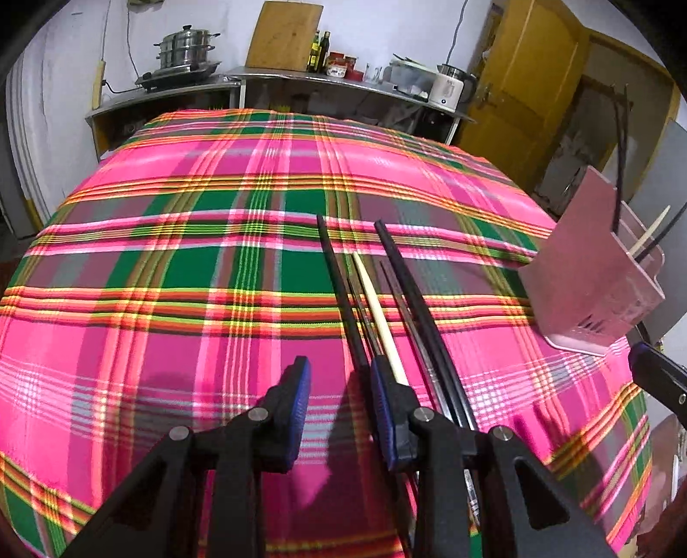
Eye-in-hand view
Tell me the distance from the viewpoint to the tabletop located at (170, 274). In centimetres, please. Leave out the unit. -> 14.4
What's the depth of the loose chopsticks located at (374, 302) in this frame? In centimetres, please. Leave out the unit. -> 16.2
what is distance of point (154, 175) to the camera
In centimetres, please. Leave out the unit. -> 21.2
